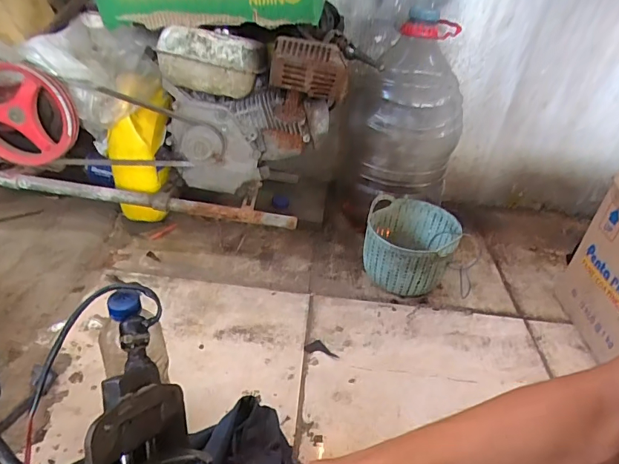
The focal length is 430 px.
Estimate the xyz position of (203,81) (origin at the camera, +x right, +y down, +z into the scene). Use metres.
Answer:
(-0.195, -0.279, 0.801)

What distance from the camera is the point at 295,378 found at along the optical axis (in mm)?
660

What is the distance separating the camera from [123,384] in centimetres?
39.1

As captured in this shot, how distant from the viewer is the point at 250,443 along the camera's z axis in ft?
1.603

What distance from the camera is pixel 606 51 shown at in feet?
3.113

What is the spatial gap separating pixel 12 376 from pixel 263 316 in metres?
0.375

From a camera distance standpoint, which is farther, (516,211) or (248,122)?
(516,211)

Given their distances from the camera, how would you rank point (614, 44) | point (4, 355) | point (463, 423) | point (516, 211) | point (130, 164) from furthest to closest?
point (516, 211)
point (614, 44)
point (130, 164)
point (4, 355)
point (463, 423)

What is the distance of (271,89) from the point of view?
2.653 feet

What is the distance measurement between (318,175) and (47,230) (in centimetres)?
63.8

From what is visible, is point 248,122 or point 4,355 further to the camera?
point 248,122

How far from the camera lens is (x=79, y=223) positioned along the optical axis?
0.910 meters

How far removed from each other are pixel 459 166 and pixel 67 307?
915 millimetres

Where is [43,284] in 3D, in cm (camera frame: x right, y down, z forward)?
(-45.7, 9.0, 74.6)

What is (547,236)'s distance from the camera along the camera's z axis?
43.06 inches

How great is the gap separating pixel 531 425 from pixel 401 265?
1.500ft

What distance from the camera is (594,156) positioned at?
42.22 inches

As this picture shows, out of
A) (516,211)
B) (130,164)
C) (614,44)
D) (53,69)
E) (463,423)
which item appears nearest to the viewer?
(463,423)

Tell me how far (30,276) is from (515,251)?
98.5 centimetres

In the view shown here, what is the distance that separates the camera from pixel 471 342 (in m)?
0.755

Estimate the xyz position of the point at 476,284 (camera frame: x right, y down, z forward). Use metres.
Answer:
(0.342, 0.109, 0.891)

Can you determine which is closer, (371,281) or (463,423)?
(463,423)

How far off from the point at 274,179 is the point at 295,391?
0.568 m
